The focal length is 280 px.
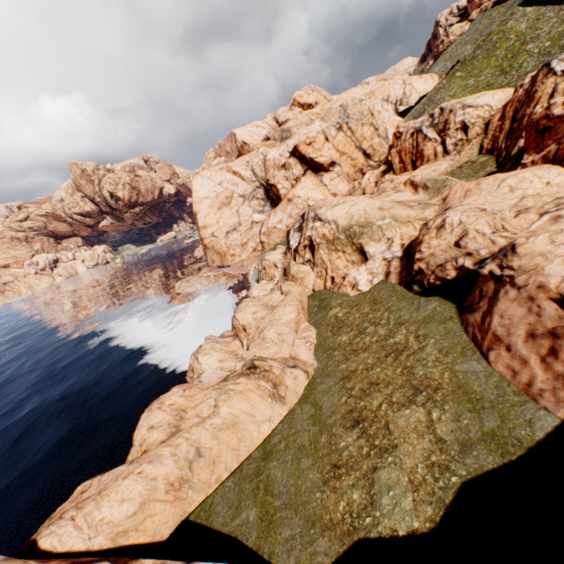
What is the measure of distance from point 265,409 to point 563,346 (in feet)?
40.1

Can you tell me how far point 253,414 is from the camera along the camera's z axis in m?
13.9

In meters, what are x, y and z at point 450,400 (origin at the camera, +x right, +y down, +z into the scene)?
(6.74, 4.73, 11.26)

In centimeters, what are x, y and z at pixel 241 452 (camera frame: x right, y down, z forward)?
(-183, 779, 1288)

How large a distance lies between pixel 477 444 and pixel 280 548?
303 inches

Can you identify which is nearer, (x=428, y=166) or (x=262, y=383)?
(x=262, y=383)

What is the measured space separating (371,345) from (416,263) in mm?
5881

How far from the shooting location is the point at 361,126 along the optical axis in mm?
57938

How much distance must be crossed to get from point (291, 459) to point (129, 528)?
21.3 feet

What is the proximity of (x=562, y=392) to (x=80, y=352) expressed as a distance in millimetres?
46730

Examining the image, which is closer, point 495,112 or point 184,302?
point 495,112

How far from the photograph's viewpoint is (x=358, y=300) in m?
21.1

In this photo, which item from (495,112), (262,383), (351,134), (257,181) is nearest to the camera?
(262,383)

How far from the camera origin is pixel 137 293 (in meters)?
59.5

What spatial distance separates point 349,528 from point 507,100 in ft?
144

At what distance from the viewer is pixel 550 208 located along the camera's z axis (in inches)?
533

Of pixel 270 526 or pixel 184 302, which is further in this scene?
pixel 184 302

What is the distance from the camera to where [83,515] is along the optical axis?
9.72 meters

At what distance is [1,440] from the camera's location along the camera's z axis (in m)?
24.6

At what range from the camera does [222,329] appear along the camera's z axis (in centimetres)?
3130

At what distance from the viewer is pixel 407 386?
12898mm

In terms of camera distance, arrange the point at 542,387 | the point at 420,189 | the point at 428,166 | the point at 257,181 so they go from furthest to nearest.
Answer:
the point at 257,181, the point at 428,166, the point at 420,189, the point at 542,387

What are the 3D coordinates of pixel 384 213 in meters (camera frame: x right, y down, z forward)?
(8.83, -5.87, 24.25)
